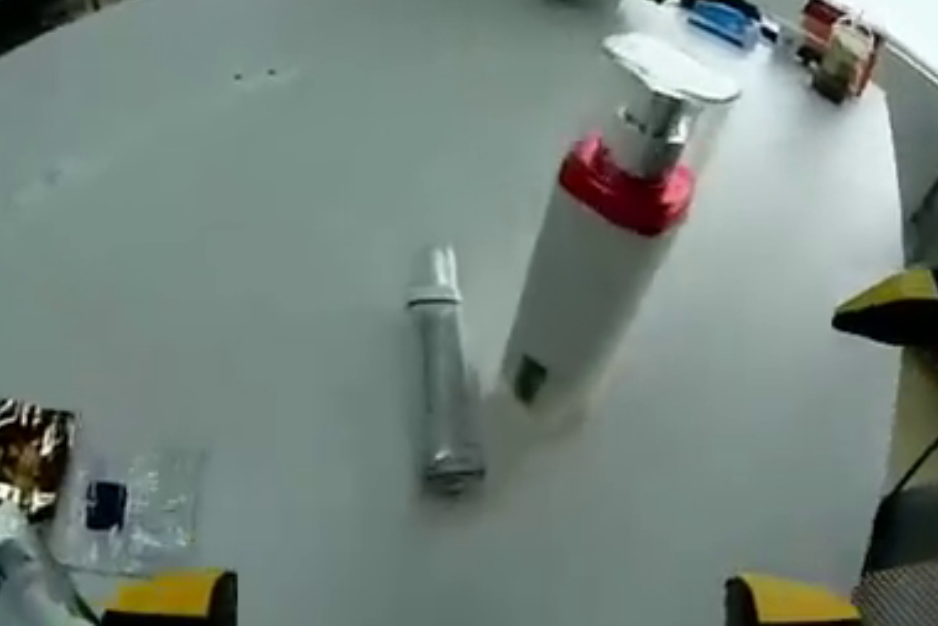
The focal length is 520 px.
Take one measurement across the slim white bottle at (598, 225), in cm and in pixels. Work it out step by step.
Physical span ~ 4.0 cm
Edges: (548, 205), (667, 253)
Span in the image = sqrt((667 - 548)**2 + (253 - 205)**2) = 128 px
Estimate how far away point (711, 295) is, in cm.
32.0
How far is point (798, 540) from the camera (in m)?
0.221
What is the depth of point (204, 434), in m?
0.209
